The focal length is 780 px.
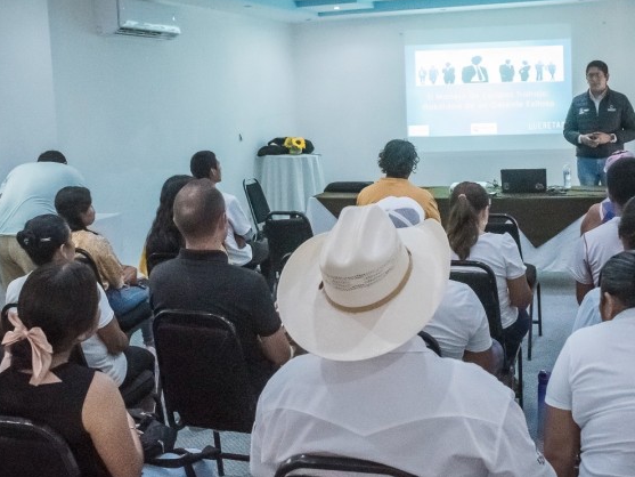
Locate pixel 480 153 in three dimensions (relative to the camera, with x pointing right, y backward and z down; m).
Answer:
(2.04, -9.67, -1.06)

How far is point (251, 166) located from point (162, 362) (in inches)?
264

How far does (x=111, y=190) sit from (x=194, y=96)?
5.55ft

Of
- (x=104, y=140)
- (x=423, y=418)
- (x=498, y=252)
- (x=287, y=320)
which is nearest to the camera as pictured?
(x=423, y=418)

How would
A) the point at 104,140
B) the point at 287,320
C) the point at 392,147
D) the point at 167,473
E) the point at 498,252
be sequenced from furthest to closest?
the point at 104,140, the point at 392,147, the point at 498,252, the point at 167,473, the point at 287,320

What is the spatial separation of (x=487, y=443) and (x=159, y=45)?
21.9 feet

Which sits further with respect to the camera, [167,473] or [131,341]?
[131,341]

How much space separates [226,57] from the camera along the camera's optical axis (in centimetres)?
864

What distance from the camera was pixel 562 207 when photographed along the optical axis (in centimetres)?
584

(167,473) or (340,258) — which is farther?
(167,473)

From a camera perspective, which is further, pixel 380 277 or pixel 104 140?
pixel 104 140

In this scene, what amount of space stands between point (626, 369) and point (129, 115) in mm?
6004

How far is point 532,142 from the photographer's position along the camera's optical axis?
30.7ft

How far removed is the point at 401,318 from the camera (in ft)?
4.81

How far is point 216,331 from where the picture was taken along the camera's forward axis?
251 cm

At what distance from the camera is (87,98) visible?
21.2 ft

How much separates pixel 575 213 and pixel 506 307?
2.73m

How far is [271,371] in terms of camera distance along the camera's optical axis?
276 cm

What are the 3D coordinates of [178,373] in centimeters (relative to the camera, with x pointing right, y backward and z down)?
(-47, -266, 46)

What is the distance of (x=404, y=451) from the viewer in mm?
1399

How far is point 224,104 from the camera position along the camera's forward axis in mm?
8562

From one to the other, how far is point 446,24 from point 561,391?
846cm

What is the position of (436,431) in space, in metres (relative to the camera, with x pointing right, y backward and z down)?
(0.21, -1.38, 0.34)
